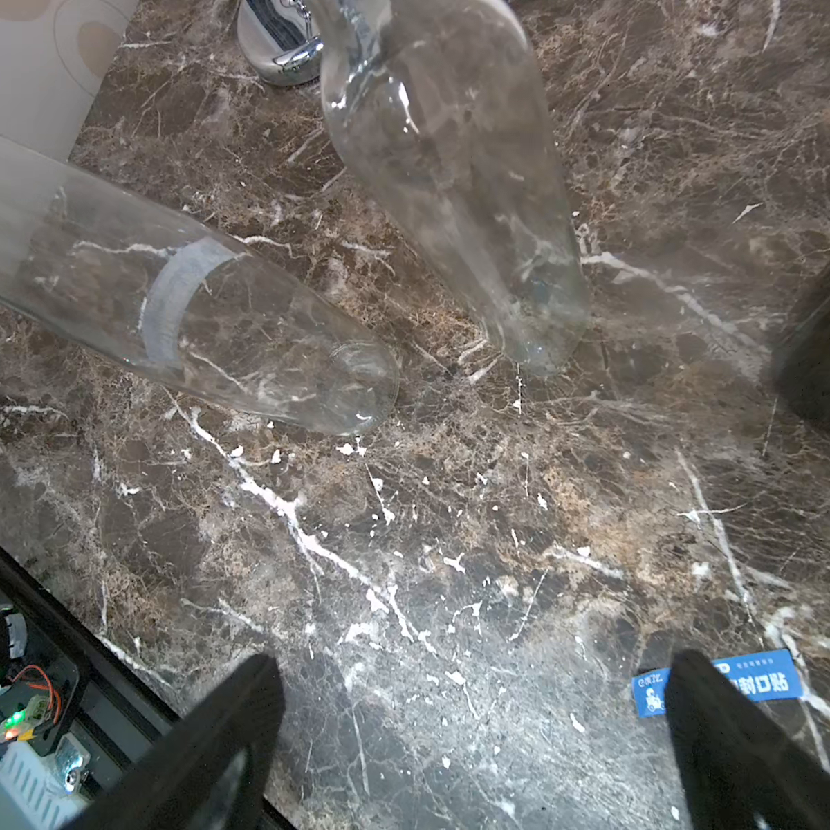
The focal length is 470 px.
Checking: how far is the blue label seen at 754,678 from my camera right now? Reply in plain English. The blue label seen at 754,678 sits 0.234 m from the camera.
how much to nudge the hand left or right for the blue label seen at 754,678
Reply in plain English. The lateral shift required before the jaws line up with the blue label seen at 754,678 is 0.140 m right.
For the tool to point directly at the blue label seen at 754,678, does it move up or down in the camera picture? Reply in plain English. From the wrist cam's viewpoint, getting the tool on the blue label seen at 754,678 means going down.
